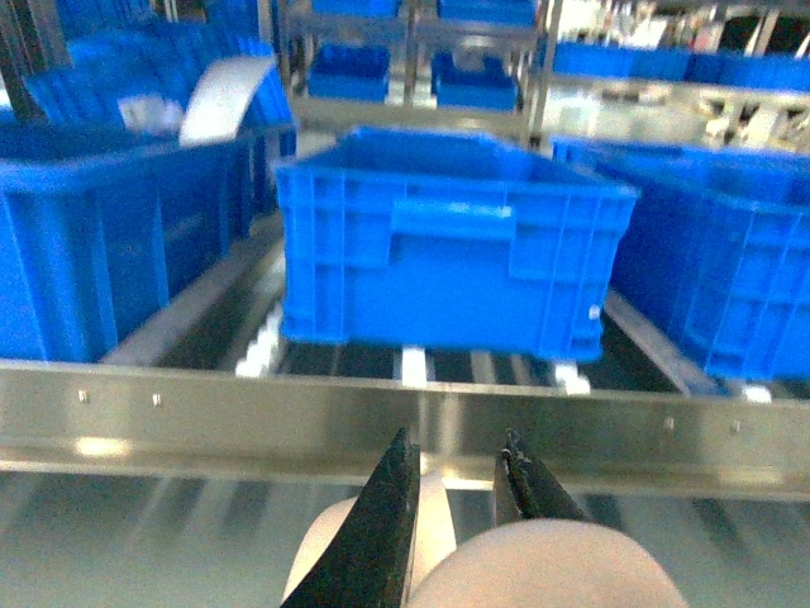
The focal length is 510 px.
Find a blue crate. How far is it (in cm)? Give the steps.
Location: (428, 240)
Edge pixels: (284, 230), (612, 254)
Size in the image = √((612 - 284)² + (254 - 230)²) = 329 px
Actual size ≈ 29.4 cm
Depth = focal length × actual size / size in the image = 510 × 29.4 / 329 = 45.6 cm
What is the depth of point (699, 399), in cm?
40.9
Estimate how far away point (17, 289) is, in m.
0.383
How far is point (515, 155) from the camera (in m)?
0.814
